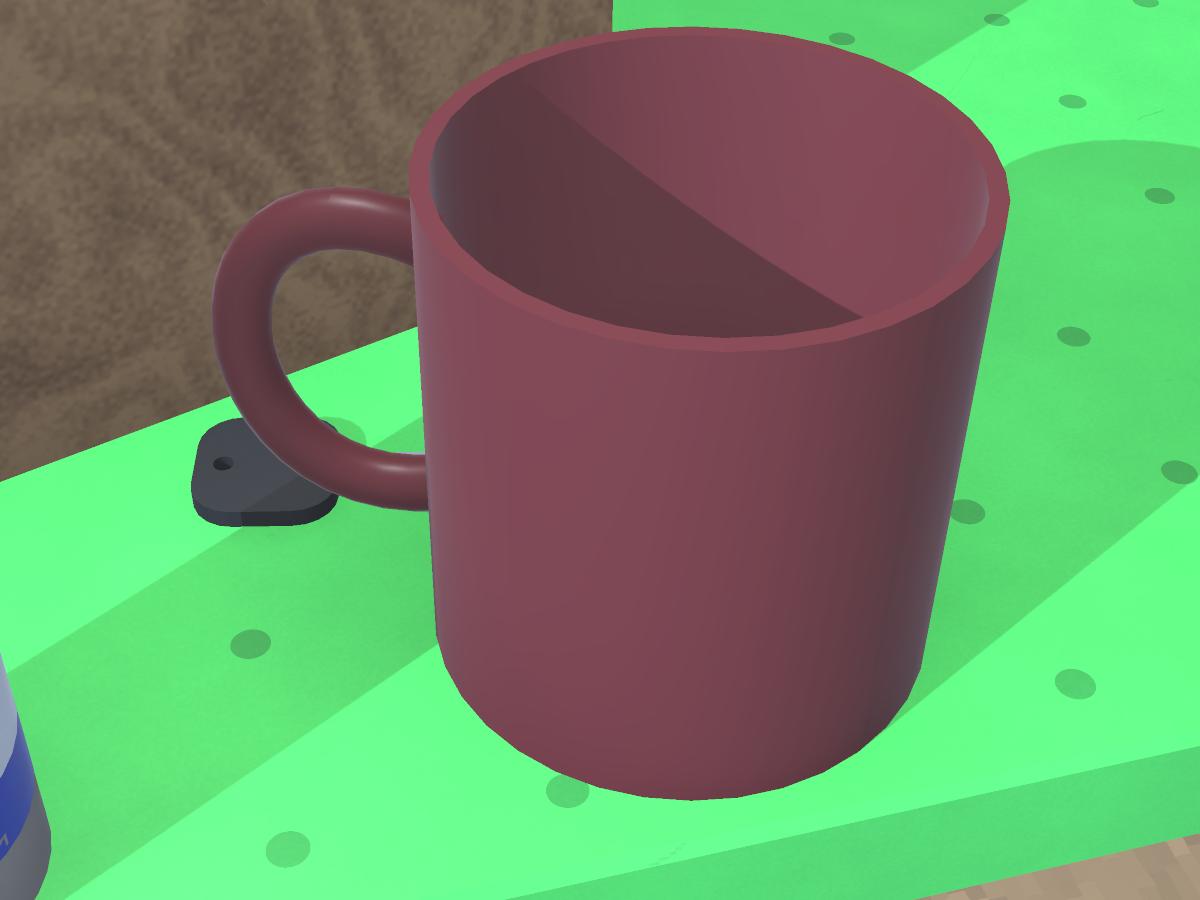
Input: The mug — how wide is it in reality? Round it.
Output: 12 centimeters
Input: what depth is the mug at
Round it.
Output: 25 centimeters
